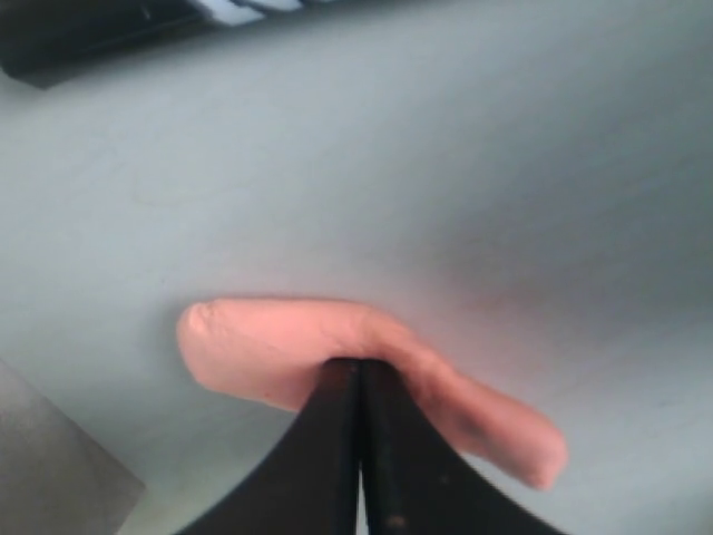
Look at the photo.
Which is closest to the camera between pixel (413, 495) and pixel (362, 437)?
Pixel (413, 495).
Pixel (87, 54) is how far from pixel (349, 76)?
3.8 centimeters.
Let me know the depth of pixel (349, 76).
7.9 centimeters.
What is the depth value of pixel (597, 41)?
7.1 centimeters.
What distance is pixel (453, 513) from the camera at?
6.5 centimeters.
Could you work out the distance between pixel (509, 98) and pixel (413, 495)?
5.4 centimeters.
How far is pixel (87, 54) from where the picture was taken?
8.0 centimeters.
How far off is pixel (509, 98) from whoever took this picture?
7.6 centimeters.
